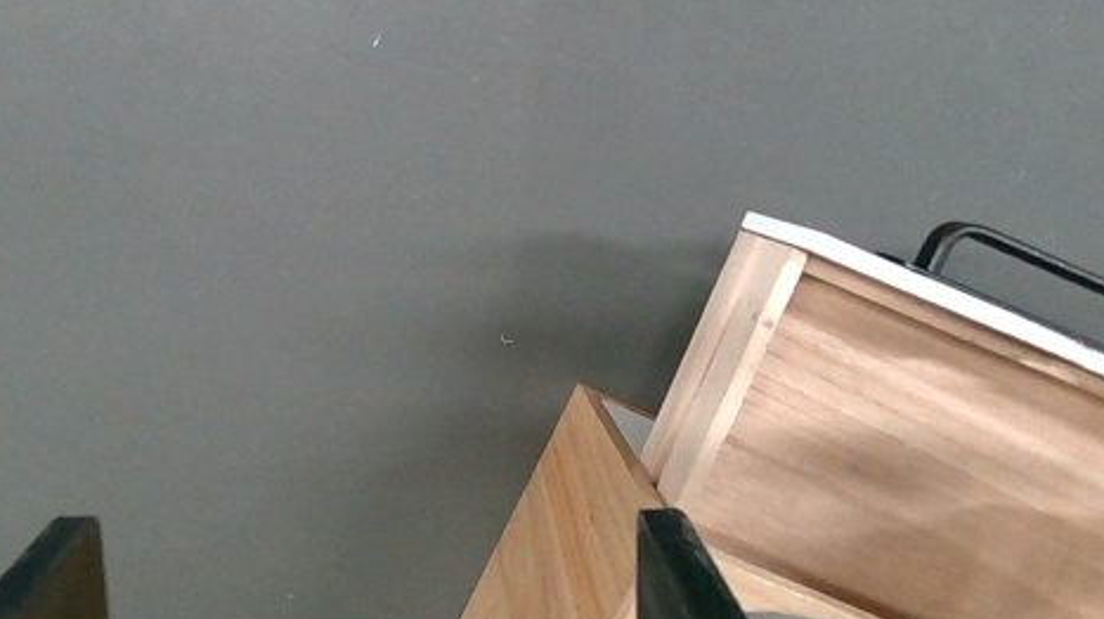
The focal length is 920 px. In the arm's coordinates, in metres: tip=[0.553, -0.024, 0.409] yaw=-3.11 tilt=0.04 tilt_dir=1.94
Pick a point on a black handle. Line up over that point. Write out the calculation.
Black handle: at (949, 235)
Going straight down, the gripper lands at: (408, 244)
Offset right in the picture ≈ 0.256 m
Offset up in the picture ≈ 0.020 m
Picture right, in the arm's axes = (cos(yaw), sin(yaw)) = (cos(-3.11), sin(-3.11)) = (-1.000, -0.032)
Picture up, in the arm's axes = (-sin(yaw), cos(yaw)) = (0.032, -1.000)
Move = offset right · picture right + offset up · picture up = 0.256 · (-1.000, -0.032) + 0.020 · (0.032, -1.000) = (-0.255, -0.028) m
New position = tip + move = (0.553, -0.024) + (-0.255, -0.028) = (0.298, -0.052) m
Length of the move = √((-0.255)² + (-0.028)²) = 0.257 m
Already lined up (within 0.02 m)? 0.257 ≥ 0.02, so no
